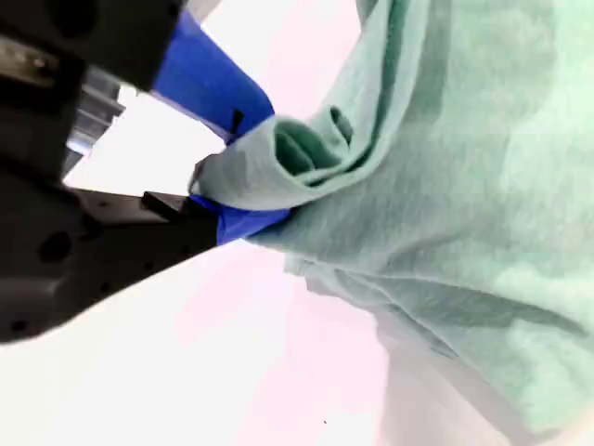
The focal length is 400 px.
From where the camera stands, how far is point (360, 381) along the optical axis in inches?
6.20

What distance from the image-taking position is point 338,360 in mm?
169

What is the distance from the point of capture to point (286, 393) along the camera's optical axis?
18.4cm

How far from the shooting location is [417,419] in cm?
13.6

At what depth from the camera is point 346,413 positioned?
158 mm

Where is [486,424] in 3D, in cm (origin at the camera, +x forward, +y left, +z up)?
(12.1, -5.0, -6.8)

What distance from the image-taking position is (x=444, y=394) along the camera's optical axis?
0.132m

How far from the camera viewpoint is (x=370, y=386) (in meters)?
0.154

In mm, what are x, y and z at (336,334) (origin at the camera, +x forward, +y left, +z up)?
(174, -8, -57)

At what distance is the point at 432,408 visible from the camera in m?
0.134

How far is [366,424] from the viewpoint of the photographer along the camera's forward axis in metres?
0.150
